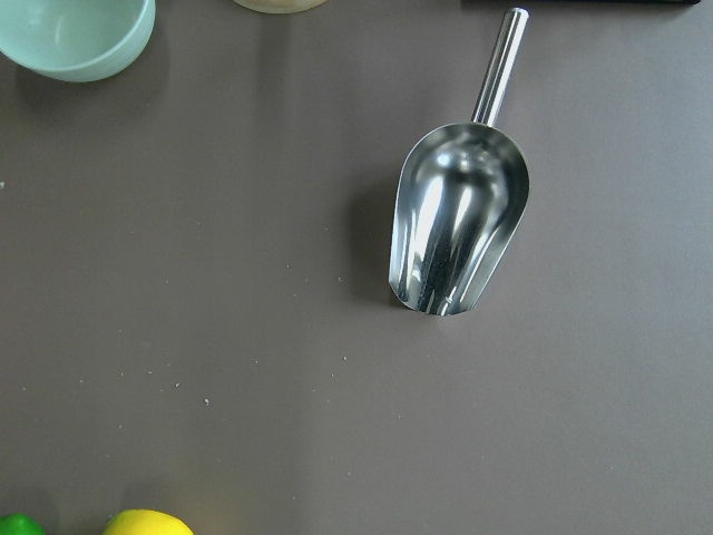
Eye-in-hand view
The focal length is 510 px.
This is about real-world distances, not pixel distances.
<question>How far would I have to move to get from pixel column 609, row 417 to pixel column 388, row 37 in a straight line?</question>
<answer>That's roughly 36.1 centimeters.</answer>
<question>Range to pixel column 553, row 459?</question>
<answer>39.2 centimeters, roughly.</answer>
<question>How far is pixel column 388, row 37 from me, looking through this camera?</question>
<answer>44.9 centimeters or so.</answer>
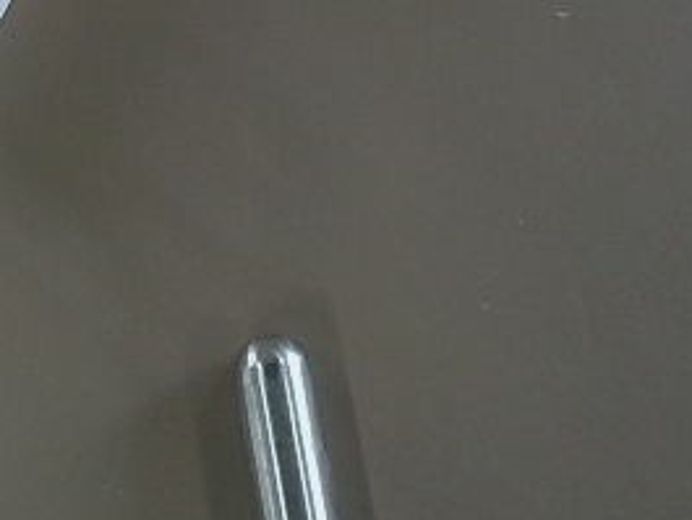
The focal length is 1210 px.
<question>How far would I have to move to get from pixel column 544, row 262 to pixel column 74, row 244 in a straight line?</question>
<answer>That's roughly 14.7 centimeters.</answer>
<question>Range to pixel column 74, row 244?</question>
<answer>37.9 centimeters, roughly.</answer>
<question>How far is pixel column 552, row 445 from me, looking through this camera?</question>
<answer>38.5 centimeters or so.</answer>
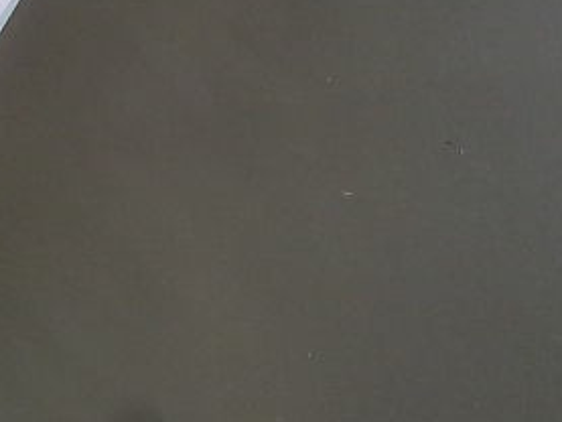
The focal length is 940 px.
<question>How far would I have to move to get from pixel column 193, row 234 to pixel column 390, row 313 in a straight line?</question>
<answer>That's roughly 8.6 centimeters.</answer>
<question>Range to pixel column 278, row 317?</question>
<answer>39.3 centimeters, roughly.</answer>
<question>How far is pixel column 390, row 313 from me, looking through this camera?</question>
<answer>40.0 centimeters or so.</answer>
